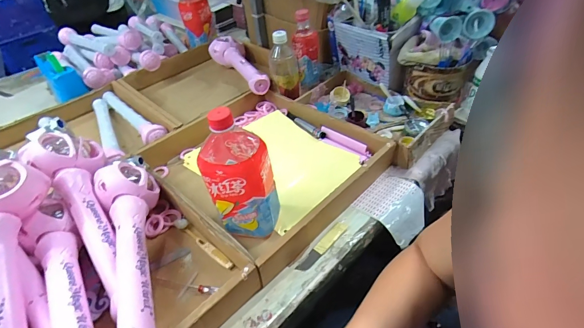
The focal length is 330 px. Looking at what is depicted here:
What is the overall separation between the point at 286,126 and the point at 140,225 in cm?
37.0

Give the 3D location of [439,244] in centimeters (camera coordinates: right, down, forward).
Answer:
(17.5, 9.6, 38.9)

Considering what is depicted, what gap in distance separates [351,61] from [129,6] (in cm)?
162.0

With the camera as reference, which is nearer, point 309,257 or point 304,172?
point 309,257

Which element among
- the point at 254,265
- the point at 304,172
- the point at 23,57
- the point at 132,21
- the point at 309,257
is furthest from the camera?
the point at 23,57

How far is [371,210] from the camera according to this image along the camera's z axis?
1.827 feet

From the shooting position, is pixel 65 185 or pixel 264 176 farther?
pixel 65 185

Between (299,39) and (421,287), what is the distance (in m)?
0.585

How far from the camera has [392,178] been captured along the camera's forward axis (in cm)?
60.9

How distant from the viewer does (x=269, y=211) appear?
488 millimetres

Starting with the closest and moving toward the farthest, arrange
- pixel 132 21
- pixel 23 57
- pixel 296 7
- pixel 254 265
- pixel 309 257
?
pixel 254 265, pixel 309 257, pixel 296 7, pixel 132 21, pixel 23 57

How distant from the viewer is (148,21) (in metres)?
1.165

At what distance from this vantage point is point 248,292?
1.506 ft

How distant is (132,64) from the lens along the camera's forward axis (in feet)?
3.341

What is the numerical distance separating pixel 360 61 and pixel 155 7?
107.7 centimetres

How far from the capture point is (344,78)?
0.841 meters

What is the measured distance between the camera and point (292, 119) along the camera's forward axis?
29.39 inches

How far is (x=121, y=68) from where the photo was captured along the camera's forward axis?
99.0 cm

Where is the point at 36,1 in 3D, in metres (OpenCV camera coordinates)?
(-1.361, -0.863, 1.740)

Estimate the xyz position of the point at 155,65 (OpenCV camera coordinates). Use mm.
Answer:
(-377, -273, 906)

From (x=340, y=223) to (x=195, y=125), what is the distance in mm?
380

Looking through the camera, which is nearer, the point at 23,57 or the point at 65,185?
the point at 65,185

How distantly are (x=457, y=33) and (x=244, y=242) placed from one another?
59.1 cm
